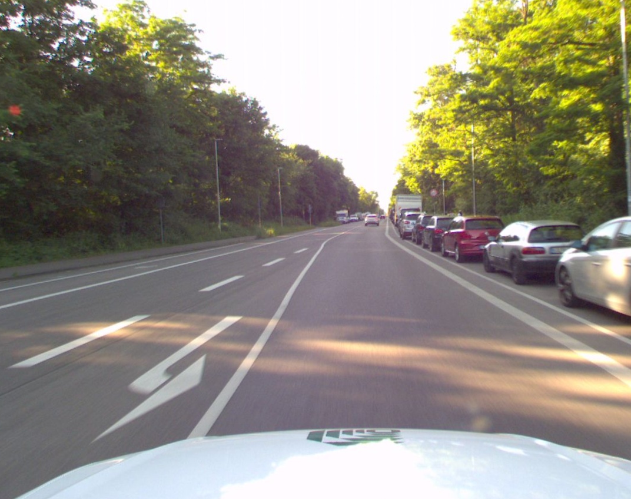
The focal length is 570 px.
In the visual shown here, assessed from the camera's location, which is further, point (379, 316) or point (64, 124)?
point (64, 124)

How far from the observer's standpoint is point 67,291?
13722 mm

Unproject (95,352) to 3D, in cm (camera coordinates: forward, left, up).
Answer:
(682, 251, -114)

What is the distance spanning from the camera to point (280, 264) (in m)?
18.0

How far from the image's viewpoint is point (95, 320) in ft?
29.4

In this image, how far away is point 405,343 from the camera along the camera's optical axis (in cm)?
675

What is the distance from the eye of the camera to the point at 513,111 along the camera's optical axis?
125ft

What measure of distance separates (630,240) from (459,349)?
278cm

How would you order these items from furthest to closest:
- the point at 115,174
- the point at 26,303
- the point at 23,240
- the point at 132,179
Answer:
the point at 132,179 > the point at 115,174 > the point at 23,240 > the point at 26,303

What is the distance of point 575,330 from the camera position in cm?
722

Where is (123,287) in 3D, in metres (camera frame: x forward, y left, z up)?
(14.13, 4.58, -0.86)

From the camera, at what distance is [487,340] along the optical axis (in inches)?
265

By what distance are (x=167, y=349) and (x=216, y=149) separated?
51216 mm

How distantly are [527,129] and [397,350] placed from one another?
31542 mm

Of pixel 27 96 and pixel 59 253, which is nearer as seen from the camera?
pixel 27 96

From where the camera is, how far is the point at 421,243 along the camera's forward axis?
92.6ft

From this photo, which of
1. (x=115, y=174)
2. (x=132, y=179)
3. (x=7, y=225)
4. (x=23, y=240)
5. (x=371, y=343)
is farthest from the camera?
(x=132, y=179)

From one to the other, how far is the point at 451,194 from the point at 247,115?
27.3 metres

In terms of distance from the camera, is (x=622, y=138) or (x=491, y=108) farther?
(x=491, y=108)

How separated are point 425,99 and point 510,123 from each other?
38181 mm

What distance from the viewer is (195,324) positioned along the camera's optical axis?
828 cm

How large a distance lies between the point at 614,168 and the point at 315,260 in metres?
11.2

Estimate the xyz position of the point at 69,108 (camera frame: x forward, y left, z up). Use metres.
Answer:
(27.89, 11.80, 6.76)
